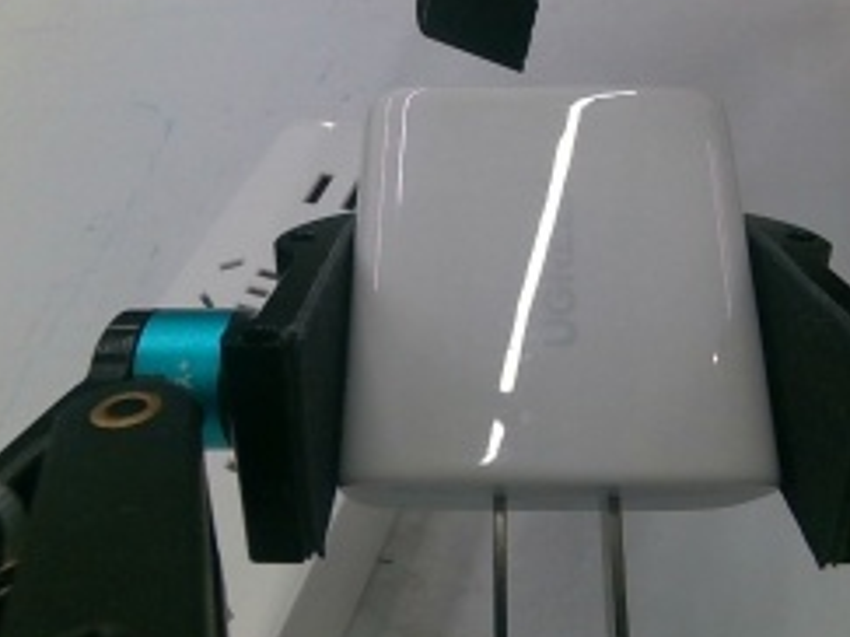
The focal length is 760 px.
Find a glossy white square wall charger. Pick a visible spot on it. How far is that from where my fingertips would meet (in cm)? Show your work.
Where the fingertips would meet: at (540, 316), depth ≈ 11.4 cm
Glossy white square wall charger: at (554, 379), depth ≈ 8.8 cm
Forward = object depth − fingertip depth = 8.8 − 11.4 = -2.6 cm
Right of the fingertips ≈ -0.1 cm
Down from the fingertips ≈ 0.6 cm
Distance = √(forward² + right² + down²) = √((-2.6)² + (-0.1)² + 0.6²) = 2.7 cm
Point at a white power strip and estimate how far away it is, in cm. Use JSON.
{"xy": [292, 600], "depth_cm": 16.3}
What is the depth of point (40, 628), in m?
0.048
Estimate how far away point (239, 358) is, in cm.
7.3
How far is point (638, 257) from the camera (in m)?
0.092
